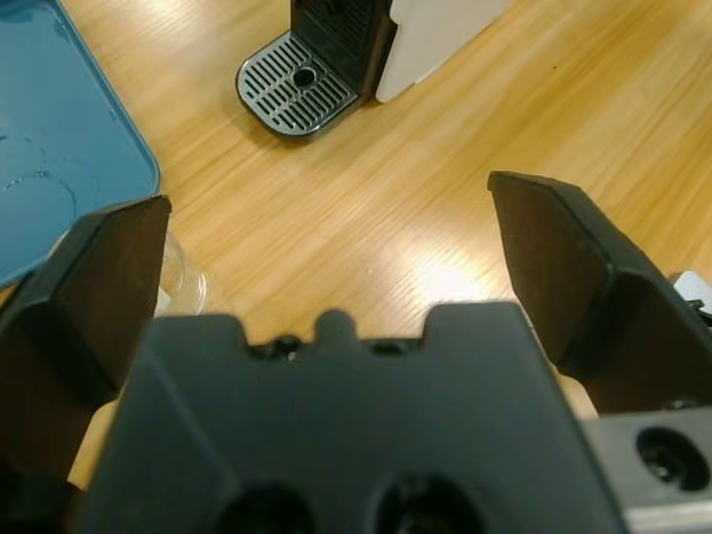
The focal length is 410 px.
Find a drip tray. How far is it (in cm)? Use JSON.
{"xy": [288, 88], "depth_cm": 32.9}
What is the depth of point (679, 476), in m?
0.047
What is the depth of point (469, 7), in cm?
31.8
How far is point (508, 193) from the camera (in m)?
0.111
